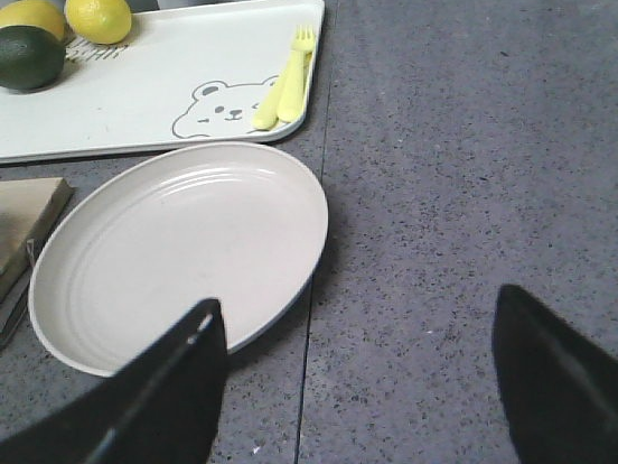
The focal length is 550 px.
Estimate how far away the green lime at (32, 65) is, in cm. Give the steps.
Physical size ~ 6.4 cm
Edge pixels: (32, 26), (32, 89)
Apparent size = 89 - 26 = 63 px
Depth = focal length * physical size / apparent size = 550 * 6.4 / 63 = 55.9 cm
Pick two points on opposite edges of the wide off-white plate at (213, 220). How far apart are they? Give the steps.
Physical size ~ 19.3 cm
Edge pixels: (31, 284), (326, 225)
Apparent size = sqrt((326 - 31)**2 + (284 - 225)**2) = 301 px
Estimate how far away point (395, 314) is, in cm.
33.2
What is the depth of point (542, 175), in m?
0.402
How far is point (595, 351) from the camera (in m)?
0.086
